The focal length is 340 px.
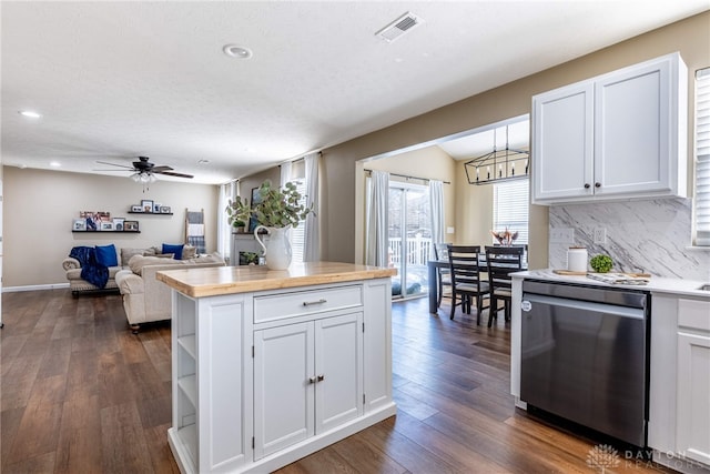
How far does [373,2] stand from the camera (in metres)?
1.94

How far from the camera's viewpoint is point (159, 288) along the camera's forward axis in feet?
14.1

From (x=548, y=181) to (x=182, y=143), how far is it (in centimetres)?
475

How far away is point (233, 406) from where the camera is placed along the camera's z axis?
1645 millimetres

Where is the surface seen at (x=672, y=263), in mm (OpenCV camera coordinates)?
(1971, 165, 2131)

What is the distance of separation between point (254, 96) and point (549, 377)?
3.31 meters

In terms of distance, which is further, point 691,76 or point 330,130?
point 330,130

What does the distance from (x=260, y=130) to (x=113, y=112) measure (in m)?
1.54

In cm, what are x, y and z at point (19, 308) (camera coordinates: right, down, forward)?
(-523, 111, 535)

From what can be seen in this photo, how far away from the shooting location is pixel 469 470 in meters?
1.75

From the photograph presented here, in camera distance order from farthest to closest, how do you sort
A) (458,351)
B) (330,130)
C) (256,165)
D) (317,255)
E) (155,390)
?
(256,165) > (317,255) > (330,130) > (458,351) > (155,390)

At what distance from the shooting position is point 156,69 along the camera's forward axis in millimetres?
2723

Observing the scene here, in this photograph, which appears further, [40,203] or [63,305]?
[40,203]

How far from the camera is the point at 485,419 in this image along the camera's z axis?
2248mm

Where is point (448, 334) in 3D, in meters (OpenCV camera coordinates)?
(1.10, 1.15, 4.03)

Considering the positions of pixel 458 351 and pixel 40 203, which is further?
pixel 40 203

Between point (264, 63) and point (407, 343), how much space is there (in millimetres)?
3001

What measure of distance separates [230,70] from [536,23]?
2218 millimetres

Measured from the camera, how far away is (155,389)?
2.68 meters

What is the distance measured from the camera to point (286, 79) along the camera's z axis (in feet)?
9.57

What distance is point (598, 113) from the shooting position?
2154 mm

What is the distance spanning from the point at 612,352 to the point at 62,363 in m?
4.33

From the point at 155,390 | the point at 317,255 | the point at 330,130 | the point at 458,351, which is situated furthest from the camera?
the point at 317,255
